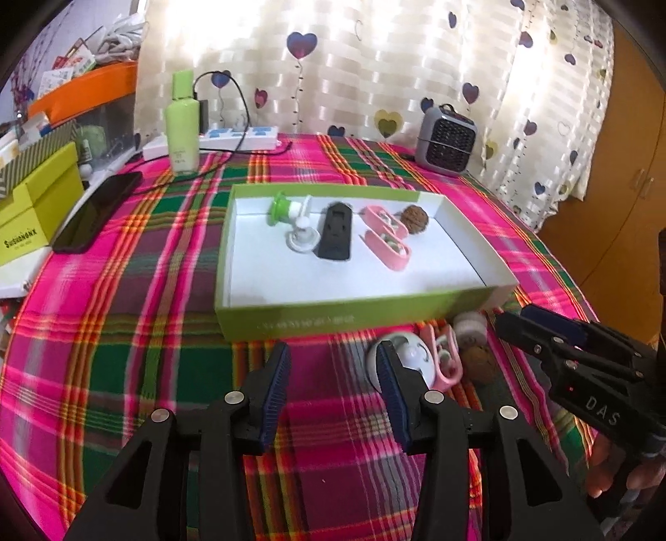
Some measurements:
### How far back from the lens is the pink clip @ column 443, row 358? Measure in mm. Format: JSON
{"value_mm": 150}

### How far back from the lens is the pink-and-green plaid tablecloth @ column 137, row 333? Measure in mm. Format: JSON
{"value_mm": 138}

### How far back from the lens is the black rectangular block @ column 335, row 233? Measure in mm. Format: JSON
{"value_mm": 207}

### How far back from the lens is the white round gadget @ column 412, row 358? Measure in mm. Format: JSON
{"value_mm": 139}

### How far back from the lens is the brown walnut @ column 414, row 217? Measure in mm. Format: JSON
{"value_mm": 248}

